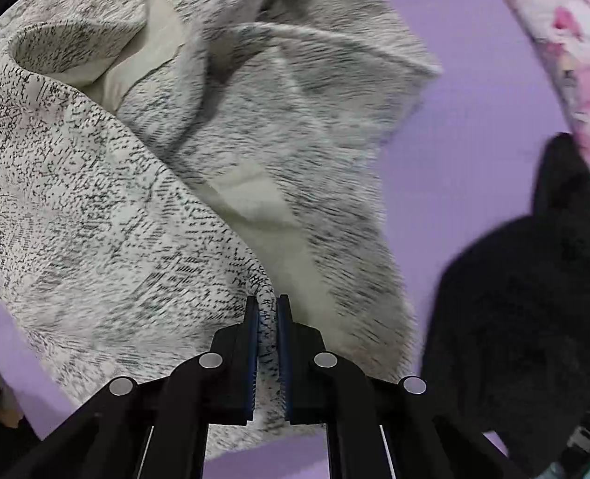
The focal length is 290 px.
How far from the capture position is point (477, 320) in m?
0.257

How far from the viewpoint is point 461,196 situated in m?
0.272

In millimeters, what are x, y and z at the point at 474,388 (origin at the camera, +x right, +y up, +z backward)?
(205, -165, -246)

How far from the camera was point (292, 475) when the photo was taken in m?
0.254

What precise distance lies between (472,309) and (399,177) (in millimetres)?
159

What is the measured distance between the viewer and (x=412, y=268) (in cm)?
26.4

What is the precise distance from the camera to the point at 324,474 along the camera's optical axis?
10.14 inches

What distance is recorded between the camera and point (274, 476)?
0.828 ft

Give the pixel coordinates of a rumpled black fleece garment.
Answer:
(541, 297)

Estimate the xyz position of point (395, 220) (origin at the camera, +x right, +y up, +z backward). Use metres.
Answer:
(0.096, 0.018, -0.266)

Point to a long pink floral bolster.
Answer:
[573, 41]

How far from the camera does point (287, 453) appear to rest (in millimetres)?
254

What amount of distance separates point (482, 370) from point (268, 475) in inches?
10.51

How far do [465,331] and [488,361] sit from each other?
54 millimetres

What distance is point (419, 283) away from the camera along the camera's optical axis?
26.4 cm
